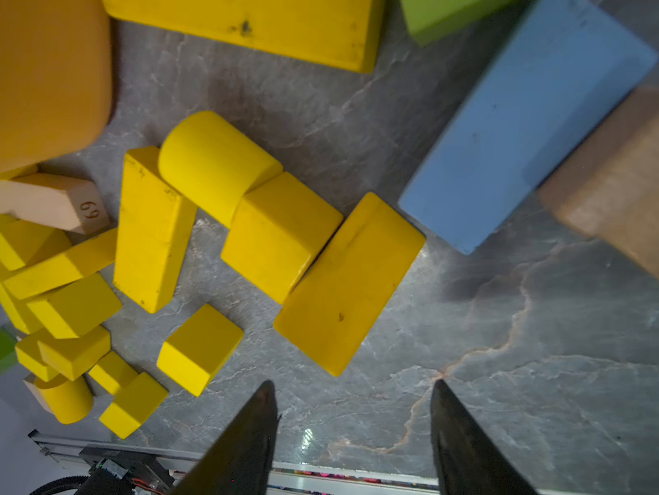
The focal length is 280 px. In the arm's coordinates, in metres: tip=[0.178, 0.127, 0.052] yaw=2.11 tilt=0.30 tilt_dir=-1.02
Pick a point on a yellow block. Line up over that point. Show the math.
Yellow block: pixel (215, 166)
Where the gripper would land: (379, 313)
Error right in the image ≈ -0.053 m
Error up in the image ≈ 0.067 m
Image right, in the arm's axes = (cos(yaw), sin(yaw)) = (cos(2.11), sin(2.11)) = (-0.513, 0.858)
Image up, in the arm's axes = (-sin(yaw), cos(yaw)) = (-0.858, -0.513)
Move = error right × image right + error up × image up = -0.053 × (-0.513, 0.858) + 0.067 × (-0.858, -0.513) = (-0.030, -0.080) m
New position = tip + move = (0.178, 0.127) + (-0.030, -0.080) = (0.148, 0.047) m
Length of the move = √((-0.030)² + (-0.080)²) = 0.085 m
Lined up to begin with (within 0.02 m)? 0.085 ≥ 0.02, so no
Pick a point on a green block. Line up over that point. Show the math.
Green block: pixel (435, 17)
Where the gripper would land: (379, 313)
Error right in the image ≈ 0.013 m
Error up in the image ≈ 0.100 m
Image right, in the arm's axes = (cos(yaw), sin(yaw)) = (cos(2.11), sin(2.11)) = (-0.513, 0.858)
Image up, in the arm's axes = (-sin(yaw), cos(yaw)) = (-0.858, -0.513)
Move = error right × image right + error up × image up = 0.013 × (-0.513, 0.858) + 0.100 × (-0.858, -0.513) = (-0.092, -0.040) m
New position = tip + move = (0.178, 0.127) + (-0.092, -0.040) = (0.086, 0.087) m
Length of the move = √((-0.092)² + (-0.040)²) = 0.100 m
Lined up to begin with (within 0.02 m)? 0.100 ≥ 0.02, so no
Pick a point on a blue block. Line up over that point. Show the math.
Blue block: pixel (572, 60)
Where the gripper would land: (379, 313)
Error right in the image ≈ 0.043 m
Error up in the image ≈ 0.094 m
Image right, in the arm's axes = (cos(yaw), sin(yaw)) = (cos(2.11), sin(2.11)) = (-0.513, 0.858)
Image up, in the arm's axes = (-sin(yaw), cos(yaw)) = (-0.858, -0.513)
Move = error right × image right + error up × image up = 0.043 × (-0.513, 0.858) + 0.094 × (-0.858, -0.513) = (-0.103, -0.011) m
New position = tip + move = (0.178, 0.127) + (-0.103, -0.011) = (0.075, 0.116) m
Length of the move = √((-0.103)² + (-0.011)²) = 0.104 m
Lined up to begin with (within 0.02 m)? 0.104 ≥ 0.02, so no
